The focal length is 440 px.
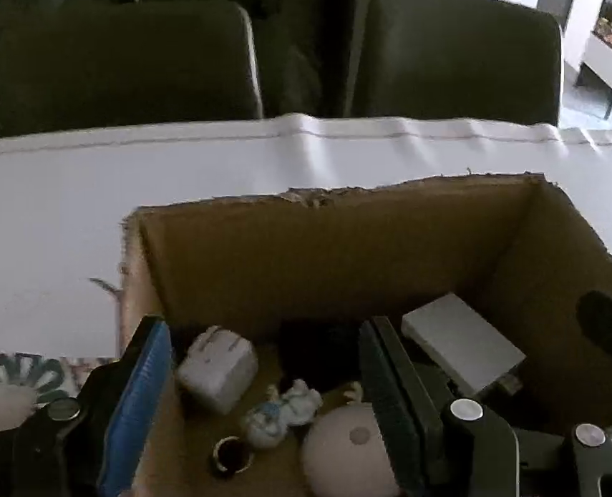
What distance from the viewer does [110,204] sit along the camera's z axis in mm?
397

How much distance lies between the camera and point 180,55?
19.15 inches

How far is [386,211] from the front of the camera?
8.53 inches

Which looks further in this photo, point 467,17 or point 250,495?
point 467,17

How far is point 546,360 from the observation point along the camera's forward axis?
0.25m

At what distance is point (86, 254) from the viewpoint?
13.98 inches

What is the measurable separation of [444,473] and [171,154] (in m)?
0.44

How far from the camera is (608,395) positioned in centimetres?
19.2

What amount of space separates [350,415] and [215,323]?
10.1 centimetres

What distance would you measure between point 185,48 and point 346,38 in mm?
950

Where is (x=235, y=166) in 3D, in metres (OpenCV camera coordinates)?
(-0.072, -0.083, 0.441)

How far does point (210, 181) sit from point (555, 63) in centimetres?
63.6

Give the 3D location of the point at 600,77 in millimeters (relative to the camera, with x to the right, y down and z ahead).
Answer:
(1763, -948, 2025)

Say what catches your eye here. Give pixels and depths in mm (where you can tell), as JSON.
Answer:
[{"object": "dark ring", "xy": [232, 457]}, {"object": "round beige ball", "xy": [352, 459], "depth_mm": 230}, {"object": "open cardboard box", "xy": [341, 230], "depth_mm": 221}, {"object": "small white-and-blue figurine", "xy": [280, 412], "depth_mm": 250}, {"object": "white charger plug", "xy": [216, 366], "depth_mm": 244}]

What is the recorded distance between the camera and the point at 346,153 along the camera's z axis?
46.8 centimetres

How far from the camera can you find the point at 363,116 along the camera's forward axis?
69.2 cm

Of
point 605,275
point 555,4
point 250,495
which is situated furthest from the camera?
point 555,4

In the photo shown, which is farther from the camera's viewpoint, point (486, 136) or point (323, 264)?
point (486, 136)
